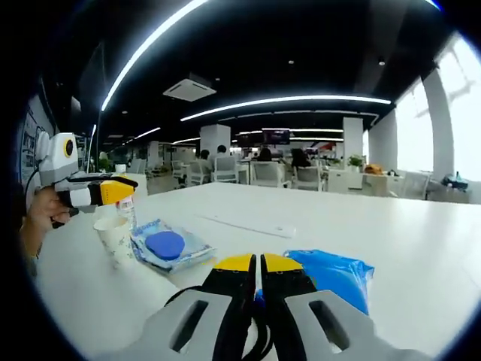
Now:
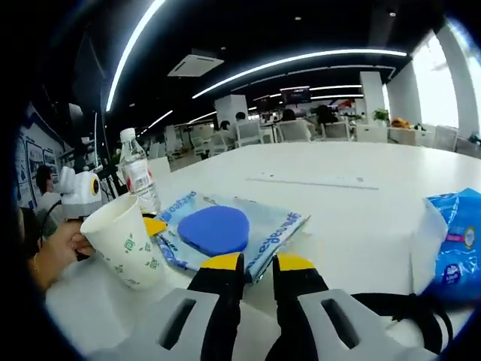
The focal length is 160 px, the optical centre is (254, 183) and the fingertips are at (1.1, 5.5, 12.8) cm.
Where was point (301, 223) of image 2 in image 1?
[208, 251]
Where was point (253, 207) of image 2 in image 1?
[189, 237]
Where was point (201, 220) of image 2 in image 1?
[159, 238]
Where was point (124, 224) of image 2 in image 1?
[120, 232]
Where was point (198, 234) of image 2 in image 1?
[155, 245]
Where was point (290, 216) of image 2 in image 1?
[206, 246]
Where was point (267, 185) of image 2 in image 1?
[207, 222]
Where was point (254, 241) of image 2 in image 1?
[182, 255]
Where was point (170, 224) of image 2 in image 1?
[141, 236]
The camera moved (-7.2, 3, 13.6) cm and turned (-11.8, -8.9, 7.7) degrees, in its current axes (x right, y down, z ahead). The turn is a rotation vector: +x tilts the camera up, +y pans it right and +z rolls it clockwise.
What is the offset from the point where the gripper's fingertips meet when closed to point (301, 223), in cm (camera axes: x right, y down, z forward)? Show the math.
Match in image 1: (208, 251)
Lens distortion: too large to triangulate
Estimated depth ≈ 16.6 cm
Right of the camera ≈ 5.1 cm
Down from the camera ≈ 4.4 cm
From the fingertips = (right, down, depth) − fingertips = (5.1, 4.4, 16.6) − (1.1, 5.5, 12.8) = (4.0, -1.1, 3.8) cm
Between the fingers? no
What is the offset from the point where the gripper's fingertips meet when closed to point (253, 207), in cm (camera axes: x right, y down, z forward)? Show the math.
Match in image 1: (189, 237)
Lens distortion: too large to triangulate
Estimated depth ≈ 20.8 cm
Right of the camera = (x − centre x) × depth / focal length = (253 − 254) × 20.8 / 160 = -0.1 cm
Down from the camera = (y − centre y) × depth / focal length = (207 − 183) × 20.8 / 160 = 3.1 cm
From the fingertips = (right, down, depth) − fingertips = (-0.1, 3.1, 20.8) − (1.1, 5.5, 12.8) = (-1.2, -2.4, 8.0) cm
Between the fingers? no
